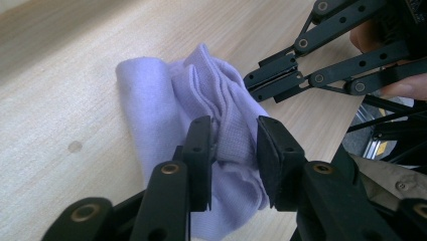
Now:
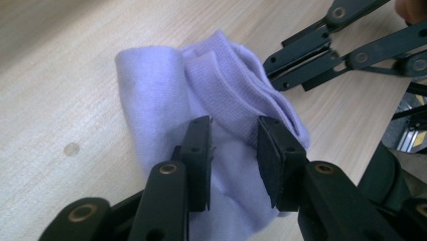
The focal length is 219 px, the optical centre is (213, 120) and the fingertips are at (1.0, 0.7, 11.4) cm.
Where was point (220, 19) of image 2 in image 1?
[207, 38]
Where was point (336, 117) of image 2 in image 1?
[303, 126]
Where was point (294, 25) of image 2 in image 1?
[270, 47]
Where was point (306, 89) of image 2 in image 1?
[277, 101]
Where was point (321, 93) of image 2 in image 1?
[291, 105]
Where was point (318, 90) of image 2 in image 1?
[288, 102]
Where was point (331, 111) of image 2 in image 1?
[299, 120]
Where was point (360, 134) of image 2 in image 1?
[322, 140]
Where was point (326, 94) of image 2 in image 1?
[295, 106]
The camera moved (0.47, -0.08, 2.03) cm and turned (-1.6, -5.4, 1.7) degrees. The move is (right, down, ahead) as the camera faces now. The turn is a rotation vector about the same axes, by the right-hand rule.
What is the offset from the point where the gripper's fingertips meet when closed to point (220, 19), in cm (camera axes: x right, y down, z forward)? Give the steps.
In image 1: (207, 38)
Lens distortion: small
Corrected for the turn = (207, 38) rotated by (1.6, 5.4, -1.7) degrees = (225, 31)
Disparity in y = 31 − 19 = 12 px
Pixels from centre = 31 − 120 = -89 px
Depth = (focal length × move down − pixels from centre × move ahead) ÷ disparity = (219 × (-0.08) − (-89) × 2.03) ÷ 12 = (-17.52 − (-180.67)) ÷ 12 = 163.15 ÷ 12 = 13.6 cm
Right of the camera = (x − centre x) × depth ÷ focal length = (220 − 213) × 13.6 ÷ 219 = 0.4 cm
Down from the camera = (y − centre y) × depth ÷ focal length = (19 − 120) × 13.6 ÷ 219 = -6.3 cm
Offset = (right, down, depth) − fingertips = (0.4, -6.3, 13.6) − (1.0, 0.7, 11.4) = (-0.6, -7.0, 2.2) cm
If I closed now, would that point be between the fingertips? no
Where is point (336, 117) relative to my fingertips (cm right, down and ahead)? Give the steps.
In image 1: (303, 126)
Lens distortion: small
Corrected for the turn = (303, 126) rotated by (1.6, 5.4, -1.7) degrees = (328, 117)
Disparity in x = 328 − 336 = -8 px, too small to triangulate
Depth ≈ 15.6 cm
Right of the camera = (x − centre x) × depth ÷ focal length = (336 − 213) × 15.6 ÷ 219 = 8.8 cm
Down from the camera = (y − centre y) × depth ÷ focal length = (117 − 120) × 15.6 ÷ 219 = -0.2 cm
Offset = (right, down, depth) − fingertips = (8.8, -0.2, 15.6) − (1.0, 0.7, 11.4) = (7.8, -0.9, 4.2) cm
If I closed now, would that point be between the fingertips? no
